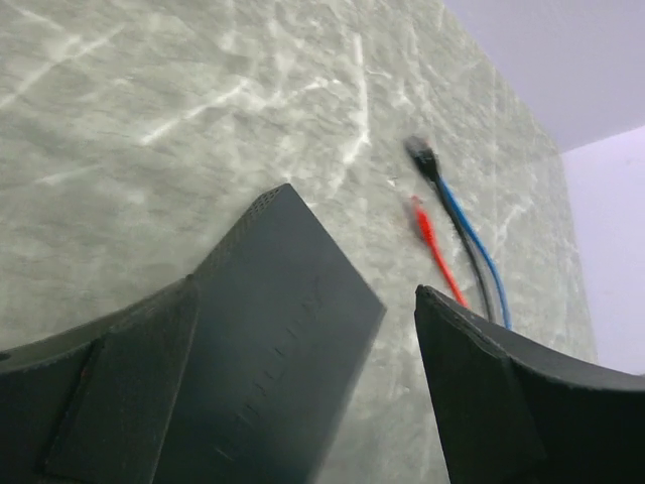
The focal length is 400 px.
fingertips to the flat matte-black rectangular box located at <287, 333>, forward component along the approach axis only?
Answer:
The flat matte-black rectangular box located at <287, 333>: 0.9 cm.
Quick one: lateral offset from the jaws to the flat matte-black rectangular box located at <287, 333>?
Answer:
It comes to 1.1 cm left.
